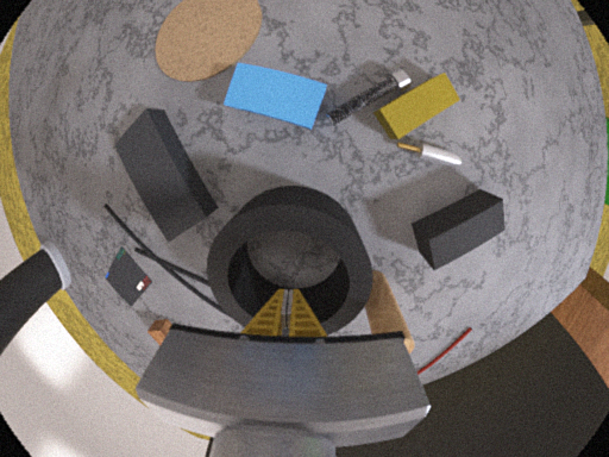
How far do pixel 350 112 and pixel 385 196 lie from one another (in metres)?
0.067

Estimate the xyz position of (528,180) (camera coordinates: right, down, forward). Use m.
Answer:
(0.228, -0.049, 0.138)

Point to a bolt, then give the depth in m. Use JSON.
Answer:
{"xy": [370, 95], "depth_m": 0.118}

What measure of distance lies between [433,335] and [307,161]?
0.244m

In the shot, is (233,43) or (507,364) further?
(507,364)

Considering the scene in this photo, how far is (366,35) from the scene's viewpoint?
109 millimetres

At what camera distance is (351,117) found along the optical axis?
13.5 cm

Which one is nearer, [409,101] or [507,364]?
[409,101]

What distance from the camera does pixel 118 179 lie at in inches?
6.10

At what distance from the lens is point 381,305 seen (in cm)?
14.1

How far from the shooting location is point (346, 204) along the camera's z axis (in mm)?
159

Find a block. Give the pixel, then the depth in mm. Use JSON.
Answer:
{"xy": [275, 94], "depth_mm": 113}

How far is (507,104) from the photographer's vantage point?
11.4 cm

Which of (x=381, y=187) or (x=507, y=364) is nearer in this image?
(x=381, y=187)

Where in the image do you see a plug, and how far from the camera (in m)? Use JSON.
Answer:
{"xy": [433, 154], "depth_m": 0.130}

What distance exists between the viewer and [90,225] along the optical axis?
6.94 inches

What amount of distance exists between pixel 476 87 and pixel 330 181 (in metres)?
0.151

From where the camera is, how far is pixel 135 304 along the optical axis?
0.218 meters

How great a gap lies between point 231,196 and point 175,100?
92 mm

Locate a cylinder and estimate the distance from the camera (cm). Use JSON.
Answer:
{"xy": [385, 311], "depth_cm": 13.4}

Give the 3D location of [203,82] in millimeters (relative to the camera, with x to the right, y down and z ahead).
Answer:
(-74, -107, 126)
